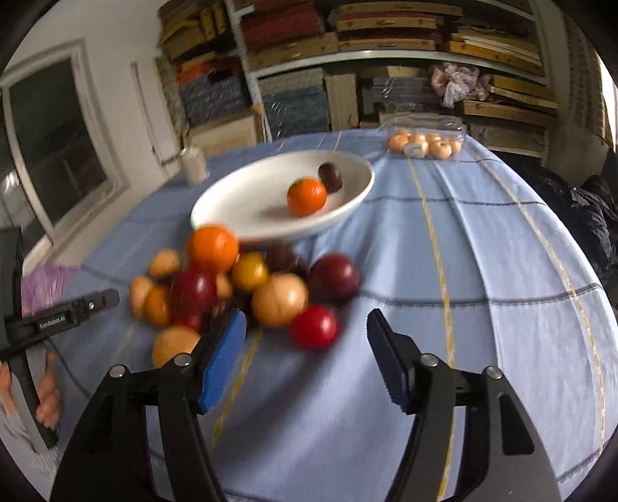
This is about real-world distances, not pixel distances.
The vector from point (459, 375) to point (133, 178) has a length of 1659 mm.
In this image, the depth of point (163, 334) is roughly 155 mm.
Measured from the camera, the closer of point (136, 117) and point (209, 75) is point (136, 117).
